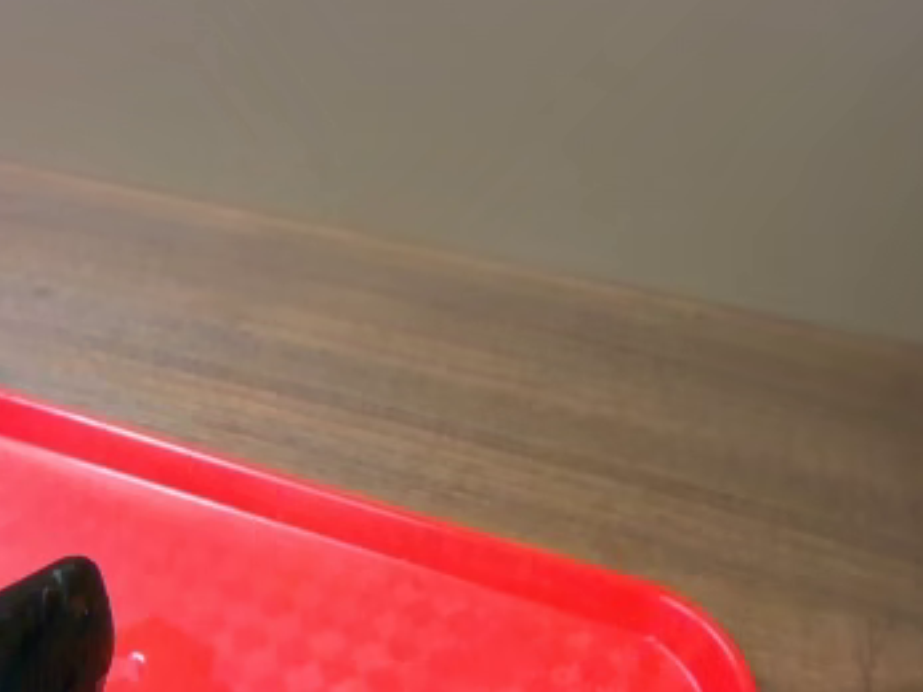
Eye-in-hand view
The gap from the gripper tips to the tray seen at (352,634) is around 0.255 m.
